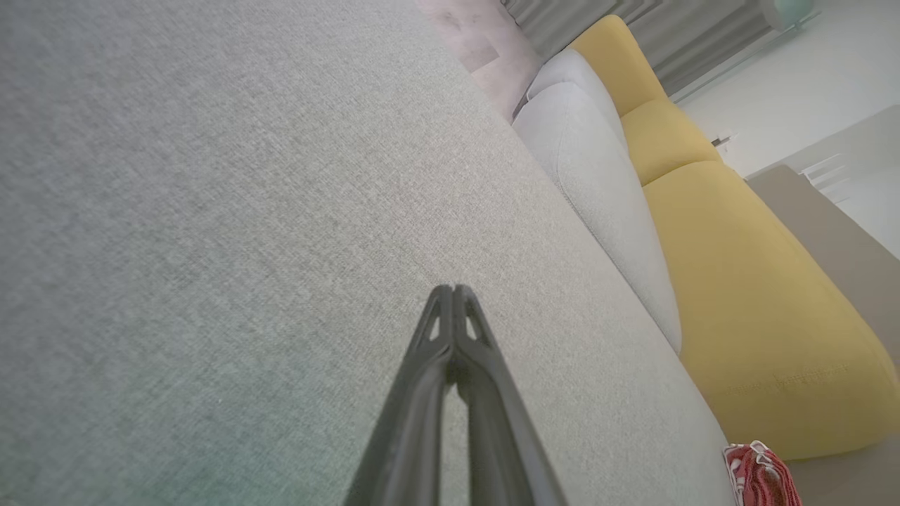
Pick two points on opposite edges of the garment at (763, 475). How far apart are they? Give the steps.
True size ≈ 6.7 cm
Edges: (733, 484), (788, 469)
Apparent size = √((788 − 733)² + (484 − 469)²) = 57 px
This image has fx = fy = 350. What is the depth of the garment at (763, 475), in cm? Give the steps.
Distance from the camera = focal length × true size / apparent size = 350 × 6.7 / 57 = 41.1 cm
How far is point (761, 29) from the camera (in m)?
2.66
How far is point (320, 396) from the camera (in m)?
0.13
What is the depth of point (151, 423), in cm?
9.9
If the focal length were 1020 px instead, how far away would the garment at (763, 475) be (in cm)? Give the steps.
Distance from the camera = focal length × true size / apparent size = 1020 × 6.7 / 57 = 119.9 cm
